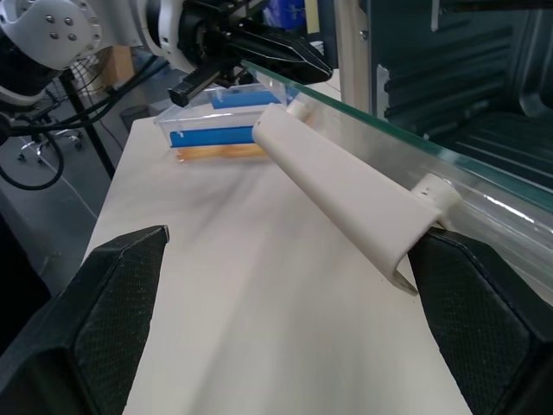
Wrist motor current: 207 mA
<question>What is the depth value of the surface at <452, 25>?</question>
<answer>282 mm.</answer>
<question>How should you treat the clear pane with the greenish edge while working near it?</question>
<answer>Move slowly and avoid knocking or pressing hard on it, as it looks like glass and could break.</answer>
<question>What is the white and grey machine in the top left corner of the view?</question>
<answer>Another robot arm</answer>
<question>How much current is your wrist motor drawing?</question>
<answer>My wrist motor is drawing 207 mA.</answer>
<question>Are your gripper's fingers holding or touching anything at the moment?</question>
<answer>The right finger is up against the lower end of a white handle and may be touching it, but nothing is gripped between the two fingers.</answer>
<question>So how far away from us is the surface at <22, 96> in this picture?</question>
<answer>269 mm.</answer>
